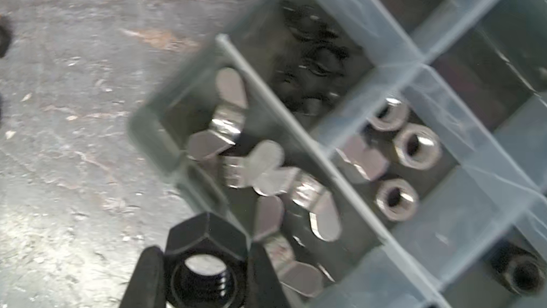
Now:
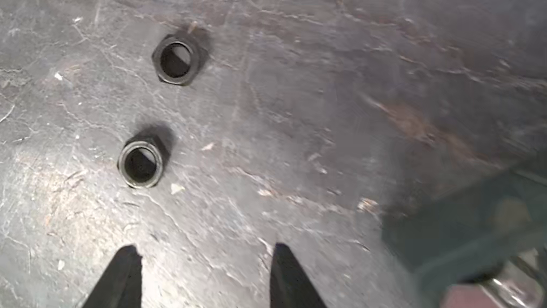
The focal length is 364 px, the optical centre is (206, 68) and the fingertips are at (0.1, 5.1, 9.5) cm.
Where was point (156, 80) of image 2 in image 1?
out of view
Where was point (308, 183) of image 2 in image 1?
[100, 101]
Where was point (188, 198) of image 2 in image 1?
[20, 138]
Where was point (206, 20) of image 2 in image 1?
[7, 9]
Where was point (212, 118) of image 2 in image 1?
[25, 76]
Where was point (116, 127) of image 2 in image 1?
out of view
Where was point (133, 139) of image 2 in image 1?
out of view
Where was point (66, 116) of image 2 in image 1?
out of view
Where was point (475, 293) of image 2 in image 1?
[207, 135]
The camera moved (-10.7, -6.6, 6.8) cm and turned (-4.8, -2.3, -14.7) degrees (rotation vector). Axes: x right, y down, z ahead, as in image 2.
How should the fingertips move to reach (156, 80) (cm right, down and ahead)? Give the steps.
In image 1: out of view, so can't triangulate
Estimated depth ≈ 17.5 cm
Right of the camera = (x − centre x) × depth ÷ focal length = (156 − 206) × 17.5 ÷ 364 = -2.4 cm
Down from the camera = (y − centre y) × depth ÷ focal length = (80 − 68) × 17.5 ÷ 364 = 0.6 cm
Offset = (right, down, depth) − fingertips = (-2.4, 0.6, 17.5) − (0.1, 5.1, 9.5) = (-2.5, -4.5, 8.0) cm
Between the fingers? no
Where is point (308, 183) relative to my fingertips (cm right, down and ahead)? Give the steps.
In image 1: (100, 101)
Lens distortion: small
Without the rotation = (100, 101) rotated by (4.8, 2.3, 14.7) degrees = (115, 45)
Disparity in x = 115 − 308 = -193 px
Pixels from centre = 115 − 206 = -91 px
Depth = (focal length × move right − pixels from centre × move ahead) ÷ disparity = (364 × (-10.7) − (-91) × 6.8) ÷ (-193) = (-3894.8 − (-618.8)) ÷ (-193) = -3276 ÷ (-193) = 17.0 cm
Right of the camera ≈ 4.8 cm
Down from the camera ≈ 5.0 cm
Offset = (right, down, depth) − fingertips = (4.8, 5.0, 17.0) − (0.1, 5.1, 9.5) = (4.7, -0.1, 7.5) cm
Between the fingers? no
